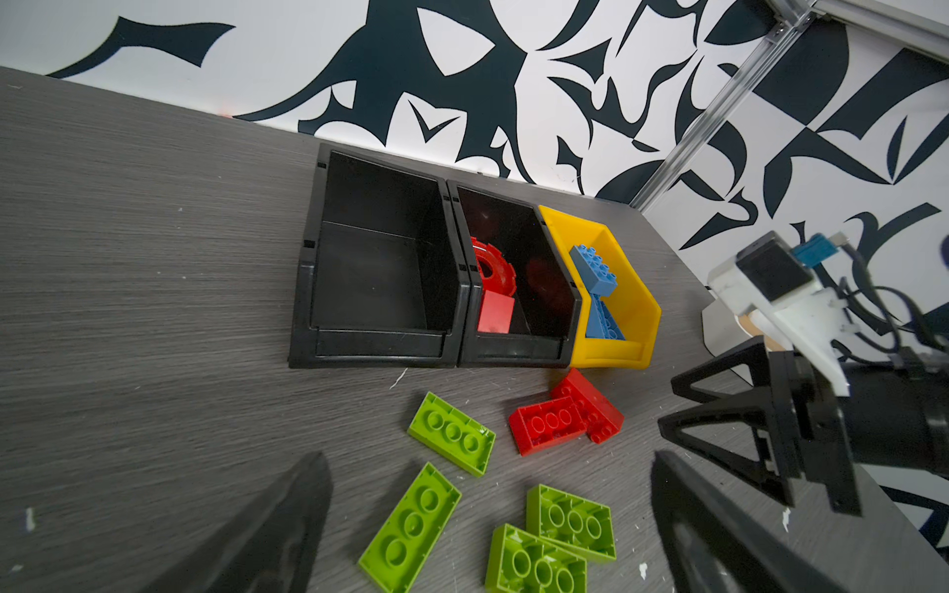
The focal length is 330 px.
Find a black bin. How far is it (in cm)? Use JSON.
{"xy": [383, 280], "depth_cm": 33.3}
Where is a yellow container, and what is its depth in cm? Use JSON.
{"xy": [630, 303], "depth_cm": 40.8}
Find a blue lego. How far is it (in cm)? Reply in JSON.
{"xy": [598, 278], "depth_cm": 37.6}
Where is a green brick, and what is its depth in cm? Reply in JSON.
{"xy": [393, 559], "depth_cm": 19.5}
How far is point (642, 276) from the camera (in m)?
0.608
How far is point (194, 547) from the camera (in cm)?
17.2
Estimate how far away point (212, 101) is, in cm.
40.7
